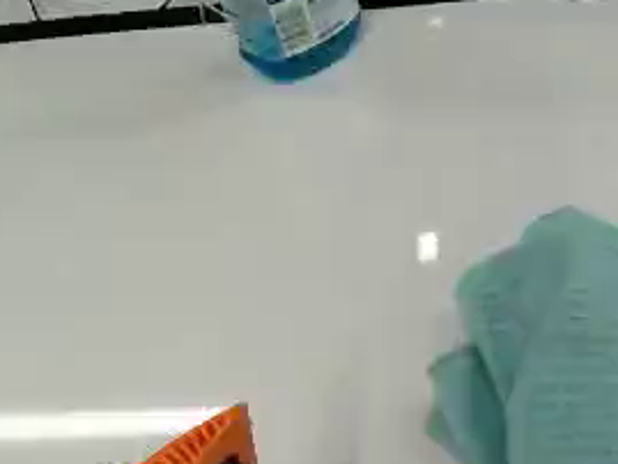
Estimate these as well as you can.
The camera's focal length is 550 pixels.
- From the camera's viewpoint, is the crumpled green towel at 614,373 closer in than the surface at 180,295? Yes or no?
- yes
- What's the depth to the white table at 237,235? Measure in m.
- 0.367 meters
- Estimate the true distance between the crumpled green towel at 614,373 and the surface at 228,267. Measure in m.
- 0.234 meters
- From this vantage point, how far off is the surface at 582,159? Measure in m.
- 0.339 meters
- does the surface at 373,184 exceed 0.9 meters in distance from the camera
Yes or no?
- no
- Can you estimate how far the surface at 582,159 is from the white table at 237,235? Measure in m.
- 0.228 meters
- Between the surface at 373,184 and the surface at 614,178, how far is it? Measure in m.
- 0.157 meters
